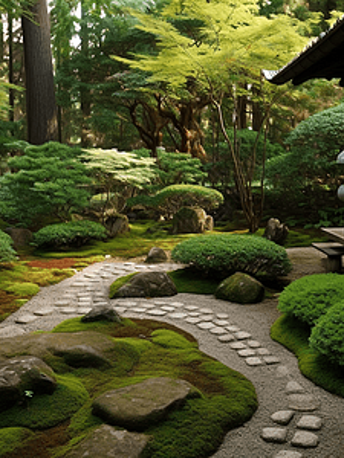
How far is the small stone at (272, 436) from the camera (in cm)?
356.3
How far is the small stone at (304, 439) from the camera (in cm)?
347.1
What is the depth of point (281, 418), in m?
3.824
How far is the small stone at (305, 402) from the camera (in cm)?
407.8
